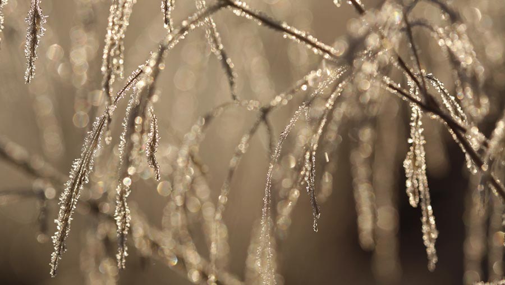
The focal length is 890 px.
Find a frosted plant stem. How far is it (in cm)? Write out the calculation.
Pixel: (95, 138)
Edges: (50, 271), (219, 3)
Apparent size = √((219 - 50)² + (271 - 3)²) = 317 px
Real size ≈ 9.0 cm
Depth = focal length × real size / apparent size = 890 × 9.0 / 317 = 25.3 cm
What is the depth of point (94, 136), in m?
0.249
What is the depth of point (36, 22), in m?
0.251
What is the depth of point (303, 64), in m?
0.361
